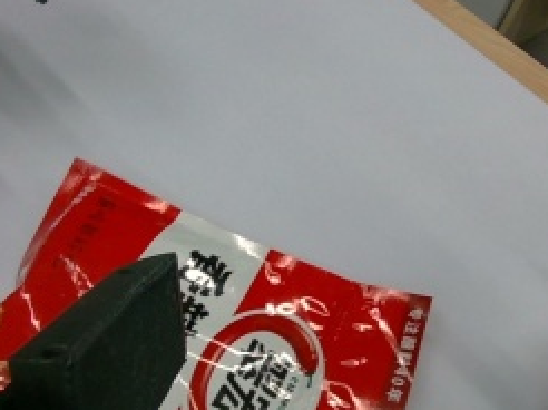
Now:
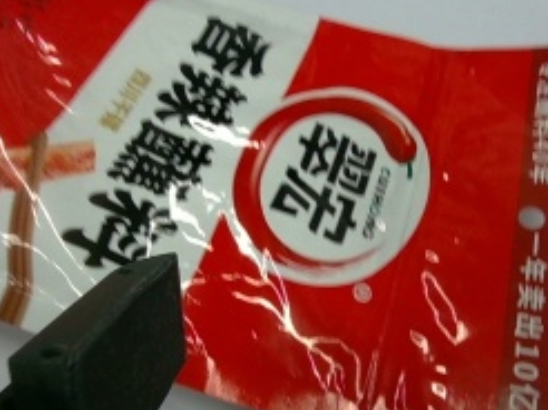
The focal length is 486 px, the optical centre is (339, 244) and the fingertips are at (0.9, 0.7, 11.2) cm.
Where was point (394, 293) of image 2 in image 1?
out of view
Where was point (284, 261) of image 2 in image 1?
out of view
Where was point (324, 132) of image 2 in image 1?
[257, 345]
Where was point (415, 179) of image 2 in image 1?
[312, 388]
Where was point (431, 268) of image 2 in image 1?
out of view
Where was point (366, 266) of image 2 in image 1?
out of view
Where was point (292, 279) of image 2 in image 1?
out of view
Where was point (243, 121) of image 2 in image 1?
[204, 332]
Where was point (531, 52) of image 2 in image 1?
[407, 297]
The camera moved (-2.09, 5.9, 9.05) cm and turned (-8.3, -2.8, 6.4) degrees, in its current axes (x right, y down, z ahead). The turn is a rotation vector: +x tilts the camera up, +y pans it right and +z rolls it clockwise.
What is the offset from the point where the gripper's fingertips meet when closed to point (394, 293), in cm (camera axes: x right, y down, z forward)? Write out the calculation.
Match in image 1: out of view, so can't triangulate
Depth by eye ≈ 14.1 cm
Right of the camera = (x − centre x) × depth ÷ focal length = (394 − 339) × 14.1 ÷ 486 = 1.6 cm
Down from the camera = (y − centre y) × depth ÷ focal length = (293 − 244) × 14.1 ÷ 486 = 1.4 cm
From the fingertips = (right, down, depth) − fingertips = (1.6, 1.4, 14.1) − (0.9, 0.7, 11.2) = (0.7, 0.7, 2.9) cm
Would closing now pinch that exact spot? no
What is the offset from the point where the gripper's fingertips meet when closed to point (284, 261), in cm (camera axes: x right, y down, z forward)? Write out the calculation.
Match in image 1: out of view, so can't triangulate
Depth by eye ≈ 14.3 cm
Right of the camera = (x − centre x) × depth ÷ focal length = (284 − 339) × 14.3 ÷ 486 = -1.6 cm
Down from the camera = (y − centre y) × depth ÷ focal length = (261 − 244) × 14.3 ÷ 486 = 0.5 cm
From the fingertips = (right, down, depth) − fingertips = (-1.6, 0.5, 14.3) − (0.9, 0.7, 11.2) = (-2.5, -0.2, 3.1) cm
Would closing now pinch that exact spot? no
